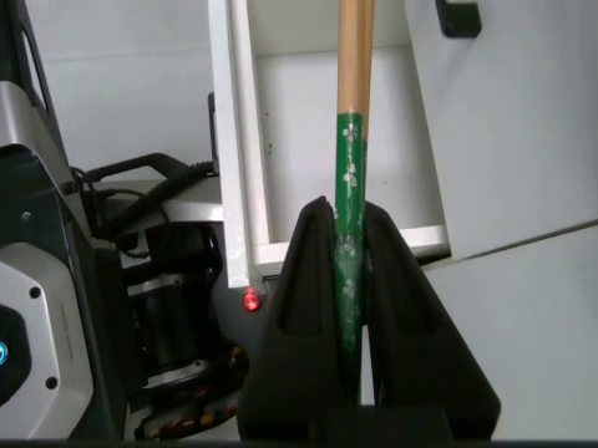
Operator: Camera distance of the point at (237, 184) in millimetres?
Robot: 335
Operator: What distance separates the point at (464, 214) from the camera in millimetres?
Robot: 269
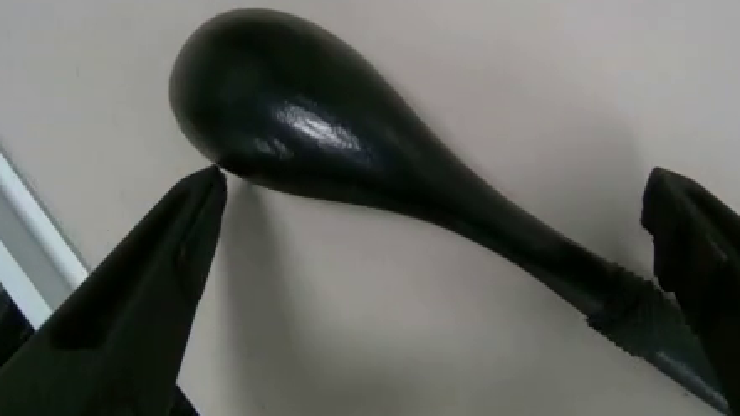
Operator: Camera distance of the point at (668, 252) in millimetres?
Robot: 105
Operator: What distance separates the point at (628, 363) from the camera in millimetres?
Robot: 125
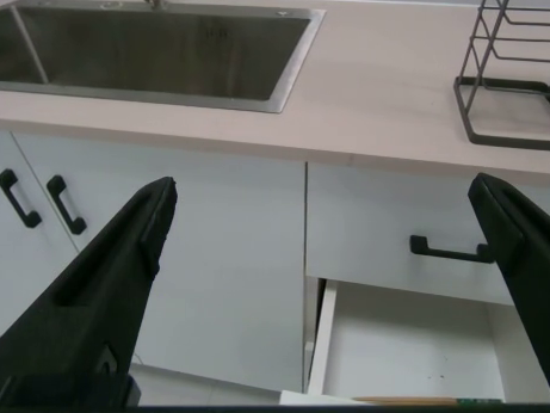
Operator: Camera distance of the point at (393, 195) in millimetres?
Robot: 432
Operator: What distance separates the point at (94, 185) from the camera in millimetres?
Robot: 531
